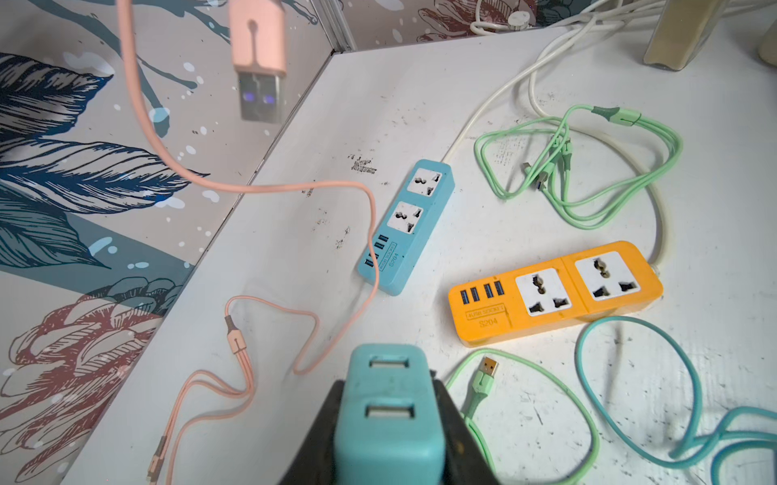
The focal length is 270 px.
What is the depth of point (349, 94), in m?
0.526
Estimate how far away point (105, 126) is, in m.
0.367
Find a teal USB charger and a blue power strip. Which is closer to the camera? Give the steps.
Teal USB charger: pixel (389, 437), depth ~ 6.1 cm
Blue power strip: pixel (403, 233), depth ~ 30.7 cm
Compare the depths: 6.1 < 30.7
Answer: teal USB charger
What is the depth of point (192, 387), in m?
0.345
